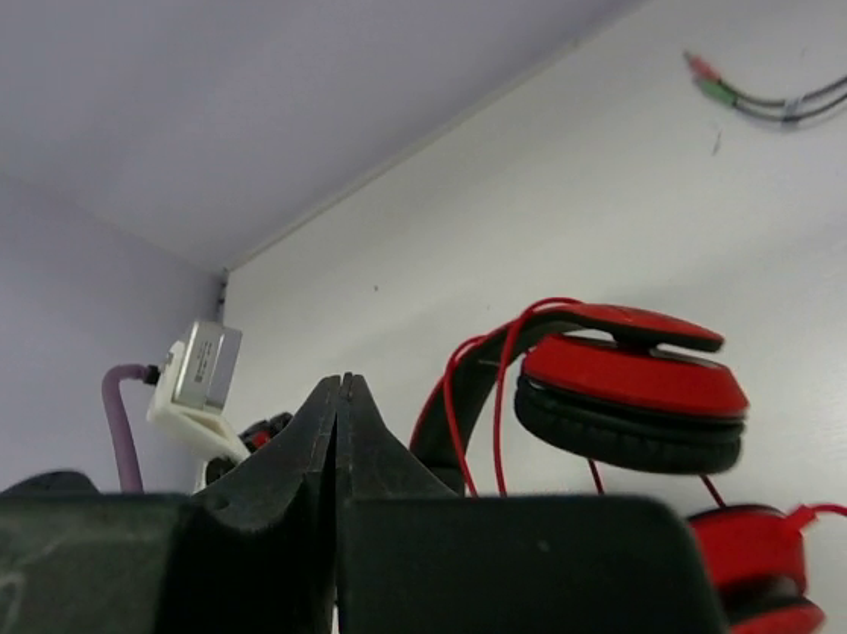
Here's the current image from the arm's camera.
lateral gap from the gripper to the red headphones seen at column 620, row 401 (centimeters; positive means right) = 9.4
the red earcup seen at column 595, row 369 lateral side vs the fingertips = right
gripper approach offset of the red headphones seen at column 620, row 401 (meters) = 0.028
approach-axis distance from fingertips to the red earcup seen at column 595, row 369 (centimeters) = 4.2
